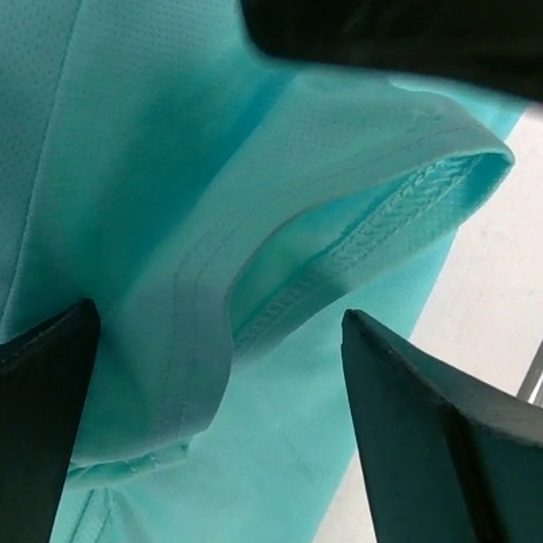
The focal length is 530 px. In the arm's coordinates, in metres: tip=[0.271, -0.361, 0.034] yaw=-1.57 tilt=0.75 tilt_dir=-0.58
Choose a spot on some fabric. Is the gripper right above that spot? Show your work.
Fabric: pixel (50, 121)
Going straight down, the gripper lands at: (217, 318)
Gap right in the picture ≈ -0.040 m
Gap up in the picture ≈ 0.054 m
Picture right, in the arm's axes = (cos(yaw), sin(yaw)) = (cos(-1.57), sin(-1.57)) = (0.001, -1.000)
Picture up, in the arm's axes = (-sin(yaw), cos(yaw)) = (1.000, 0.001)
Move = gap right · picture right + gap up · picture up = -0.040 · (0.001, -1.000) + 0.054 · (1.000, 0.001) = (0.054, 0.040) m
New position = tip + move = (0.271, -0.361) + (0.054, 0.040) = (0.325, -0.321) m
Length of the move = √(0.054² + 0.040²) = 0.067 m
Lined up (within 0.02 m)? 0.067 ≥ 0.02, so no
